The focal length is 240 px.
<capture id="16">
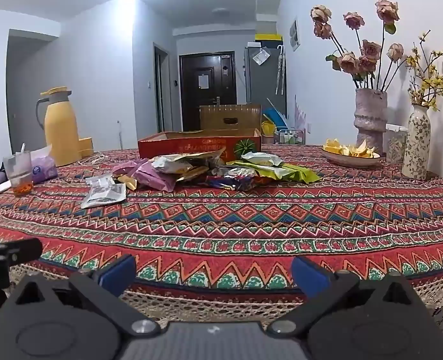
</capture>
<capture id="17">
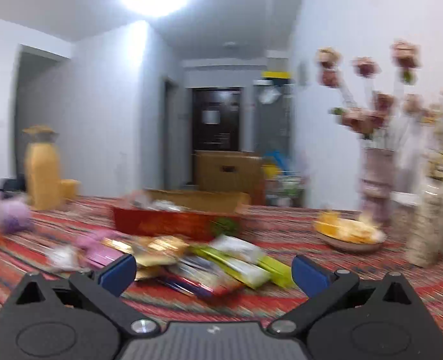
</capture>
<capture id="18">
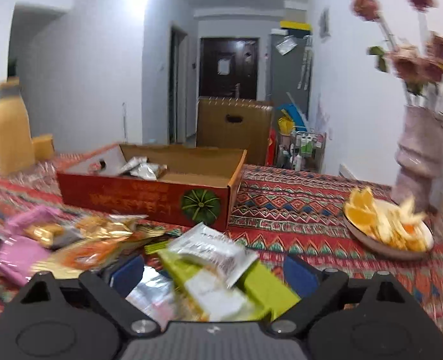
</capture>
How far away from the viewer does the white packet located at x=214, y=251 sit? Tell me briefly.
0.24m from the camera.

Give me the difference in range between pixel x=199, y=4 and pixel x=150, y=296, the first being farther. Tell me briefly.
Something like 3.38m.

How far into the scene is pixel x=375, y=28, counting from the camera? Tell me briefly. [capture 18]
About 0.80m from the camera.

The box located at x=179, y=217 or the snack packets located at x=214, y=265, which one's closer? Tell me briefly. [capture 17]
The nearer one is the snack packets.

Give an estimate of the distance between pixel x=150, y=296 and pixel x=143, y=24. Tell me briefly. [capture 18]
About 3.07m.

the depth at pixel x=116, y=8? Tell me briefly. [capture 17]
About 2.22m from the camera.

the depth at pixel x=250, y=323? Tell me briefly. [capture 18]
Close to 0.05m.

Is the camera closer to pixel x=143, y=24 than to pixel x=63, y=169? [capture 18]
no

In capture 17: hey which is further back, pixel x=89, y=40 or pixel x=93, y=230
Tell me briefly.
Pixel x=89, y=40 is farther.

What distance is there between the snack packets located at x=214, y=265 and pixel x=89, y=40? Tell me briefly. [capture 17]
Roughly 3.92m in a straight line.

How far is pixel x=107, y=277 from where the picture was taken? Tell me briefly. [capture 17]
Roughly 0.09m from the viewpoint.

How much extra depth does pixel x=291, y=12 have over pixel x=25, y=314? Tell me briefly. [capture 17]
About 2.17m.

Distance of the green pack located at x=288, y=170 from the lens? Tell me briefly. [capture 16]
Roughly 0.45m from the viewpoint.

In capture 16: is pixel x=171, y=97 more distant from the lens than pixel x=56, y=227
yes

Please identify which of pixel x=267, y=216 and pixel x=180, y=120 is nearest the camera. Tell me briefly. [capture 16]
That would be pixel x=267, y=216.

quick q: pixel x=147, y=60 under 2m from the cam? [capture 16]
no

